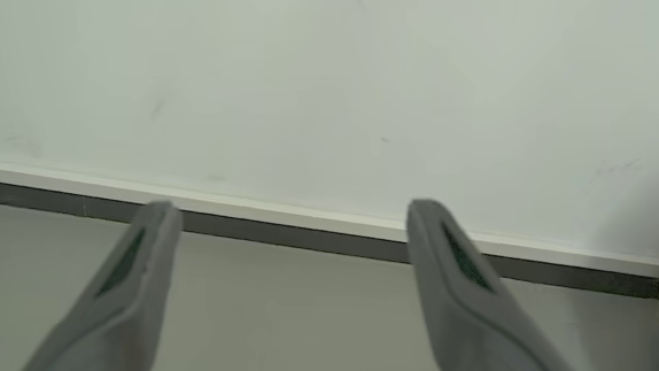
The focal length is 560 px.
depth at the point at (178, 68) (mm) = 643
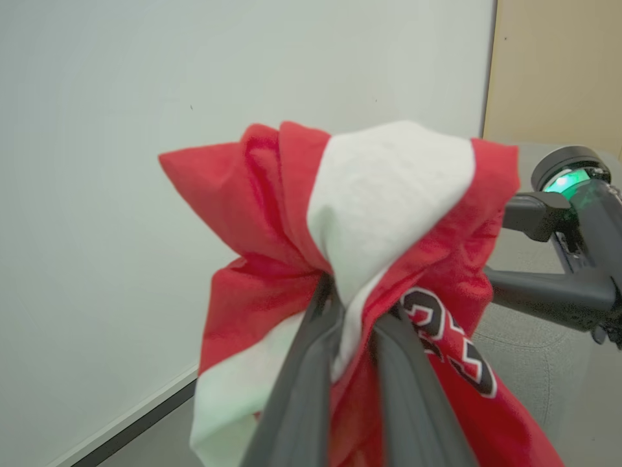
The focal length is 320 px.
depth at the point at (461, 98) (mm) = 1332
